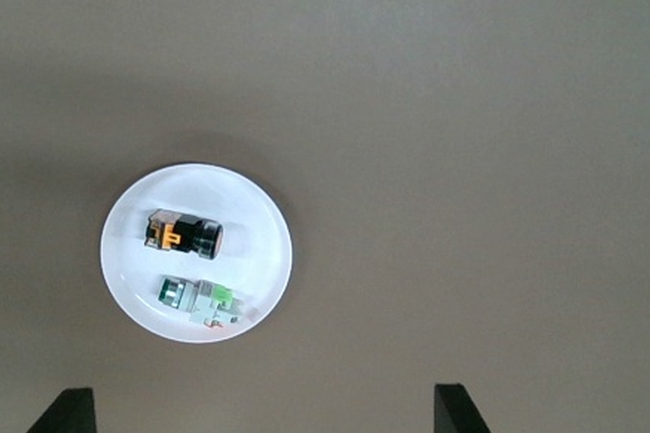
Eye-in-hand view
distance from camera to the white plate? Tell me briefly.
563 millimeters, roughly.
I'm curious how wide the white plate is. Tell me briefly.
Just about 184 millimeters.
